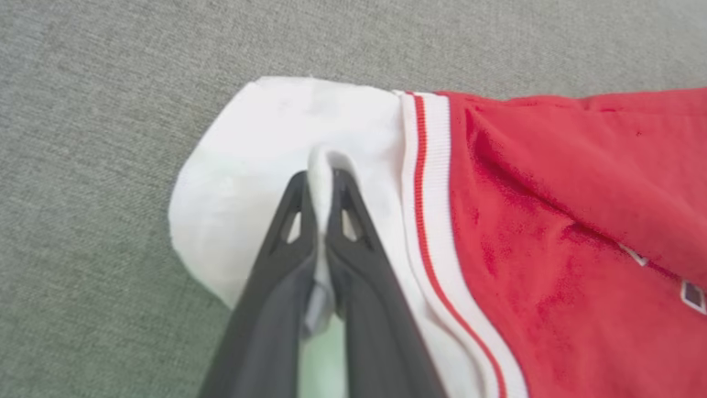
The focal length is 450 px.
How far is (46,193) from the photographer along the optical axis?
0.11 meters

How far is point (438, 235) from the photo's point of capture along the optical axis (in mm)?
138

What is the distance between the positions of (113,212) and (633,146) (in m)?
0.20

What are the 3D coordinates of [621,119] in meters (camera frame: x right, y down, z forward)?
(0.115, -0.035, 0.201)

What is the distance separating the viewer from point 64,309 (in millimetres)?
111

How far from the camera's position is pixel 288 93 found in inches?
5.73

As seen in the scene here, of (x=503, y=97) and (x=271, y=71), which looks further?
(x=503, y=97)

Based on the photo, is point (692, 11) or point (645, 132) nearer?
point (645, 132)

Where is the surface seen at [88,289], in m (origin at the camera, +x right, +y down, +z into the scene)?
(-0.070, 0.024, 0.114)

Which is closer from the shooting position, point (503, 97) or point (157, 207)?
point (157, 207)

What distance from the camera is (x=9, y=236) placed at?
0.355ft

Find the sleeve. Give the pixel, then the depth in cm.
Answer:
(250, 149), 13.6 cm

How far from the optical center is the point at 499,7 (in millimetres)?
210

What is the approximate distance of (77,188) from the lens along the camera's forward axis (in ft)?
0.39

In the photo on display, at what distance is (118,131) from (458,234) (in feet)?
0.35

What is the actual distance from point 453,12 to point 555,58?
5.5cm

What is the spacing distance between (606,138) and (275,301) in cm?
17.0

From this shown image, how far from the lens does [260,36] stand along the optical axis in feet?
0.50
